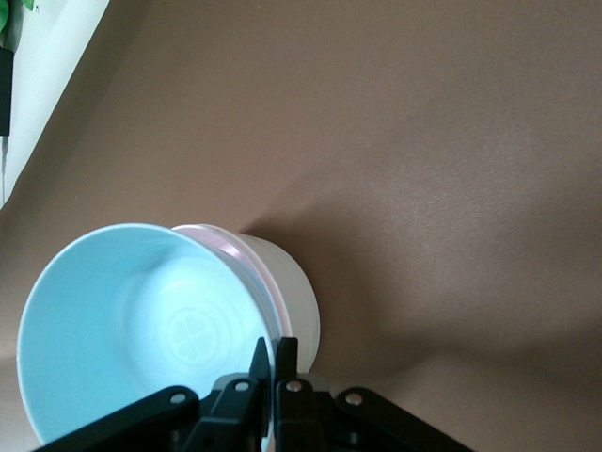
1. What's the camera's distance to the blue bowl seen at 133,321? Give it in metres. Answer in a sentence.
The range from the camera to the blue bowl seen at 133,321 is 0.198 m.
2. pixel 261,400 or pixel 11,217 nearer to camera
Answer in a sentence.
In this photo, of pixel 261,400 and pixel 11,217, the one closer to the camera is pixel 261,400.
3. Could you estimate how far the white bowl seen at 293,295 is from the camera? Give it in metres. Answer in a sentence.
From the viewpoint of this photo, the white bowl seen at 293,295 is 0.192 m away.
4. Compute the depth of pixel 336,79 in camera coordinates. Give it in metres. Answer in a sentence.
Seen from the camera, pixel 336,79 lies at a depth of 0.208 m.
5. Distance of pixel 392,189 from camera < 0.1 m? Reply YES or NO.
NO.
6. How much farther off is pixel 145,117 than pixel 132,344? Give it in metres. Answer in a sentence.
The camera's distance to pixel 145,117 is greater than its distance to pixel 132,344 by 0.109 m.
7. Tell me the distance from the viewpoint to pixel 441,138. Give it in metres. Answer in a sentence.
From where the picture was taken, pixel 441,138 is about 0.179 m away.
